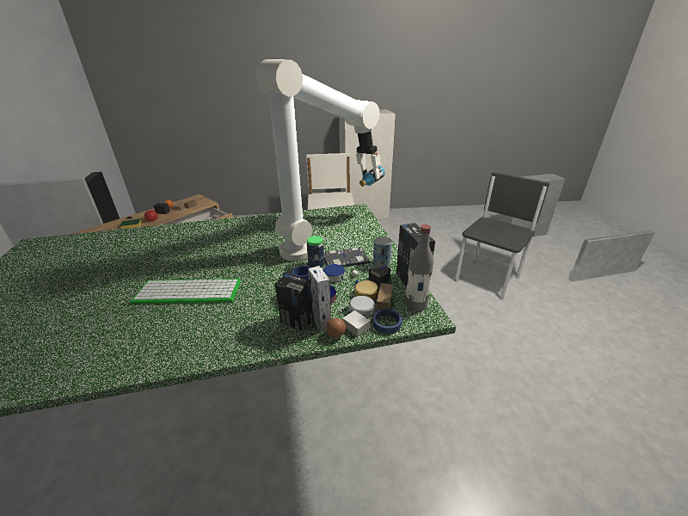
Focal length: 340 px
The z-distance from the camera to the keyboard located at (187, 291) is 125 centimetres.
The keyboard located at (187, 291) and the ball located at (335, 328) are 60 centimetres apart.
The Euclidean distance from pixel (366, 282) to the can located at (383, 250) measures 17 centimetres.
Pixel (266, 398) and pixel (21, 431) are 128 centimetres apart.
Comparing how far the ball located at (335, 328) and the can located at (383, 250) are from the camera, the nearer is the ball.
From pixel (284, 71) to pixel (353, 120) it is 44 centimetres.
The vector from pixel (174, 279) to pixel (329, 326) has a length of 70 centimetres.
